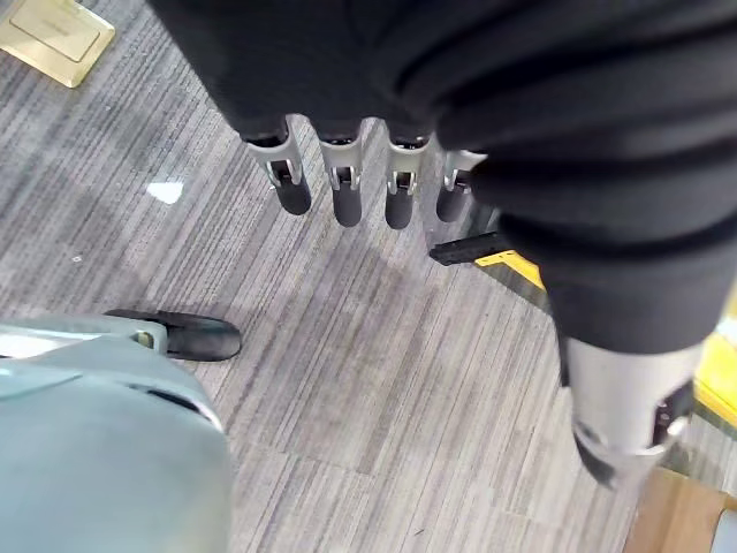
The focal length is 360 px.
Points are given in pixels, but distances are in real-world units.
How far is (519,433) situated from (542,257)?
91.2 centimetres

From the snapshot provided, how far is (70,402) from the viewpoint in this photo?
192 millimetres

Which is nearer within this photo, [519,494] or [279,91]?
[279,91]

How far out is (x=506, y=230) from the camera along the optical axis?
0.08 metres

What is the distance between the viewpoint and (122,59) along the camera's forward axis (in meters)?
0.58

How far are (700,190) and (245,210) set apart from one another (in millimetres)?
670

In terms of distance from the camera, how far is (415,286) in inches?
30.39

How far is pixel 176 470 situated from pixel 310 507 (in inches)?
23.28

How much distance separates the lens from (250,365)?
65.2cm

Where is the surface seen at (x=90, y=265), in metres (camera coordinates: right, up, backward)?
(-0.442, 0.049, -0.563)

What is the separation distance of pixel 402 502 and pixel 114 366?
0.70 m

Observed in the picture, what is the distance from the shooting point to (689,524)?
0.93 meters

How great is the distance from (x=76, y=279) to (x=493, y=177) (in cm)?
68.9

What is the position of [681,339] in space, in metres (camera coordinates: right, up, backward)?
(0.059, -0.008, -0.069)

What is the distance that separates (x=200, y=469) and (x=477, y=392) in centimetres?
71.1

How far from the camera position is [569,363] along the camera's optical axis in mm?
90

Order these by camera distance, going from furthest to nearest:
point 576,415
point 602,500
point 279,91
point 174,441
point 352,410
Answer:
point 602,500 → point 352,410 → point 174,441 → point 576,415 → point 279,91

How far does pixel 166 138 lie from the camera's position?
23.59 inches

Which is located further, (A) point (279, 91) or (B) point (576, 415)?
(B) point (576, 415)

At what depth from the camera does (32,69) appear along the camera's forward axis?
54.8 centimetres

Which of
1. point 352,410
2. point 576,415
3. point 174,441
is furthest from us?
point 352,410

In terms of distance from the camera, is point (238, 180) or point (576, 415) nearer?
point (576, 415)

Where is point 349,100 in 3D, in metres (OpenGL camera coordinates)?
(-0.005, 0.037, -0.067)
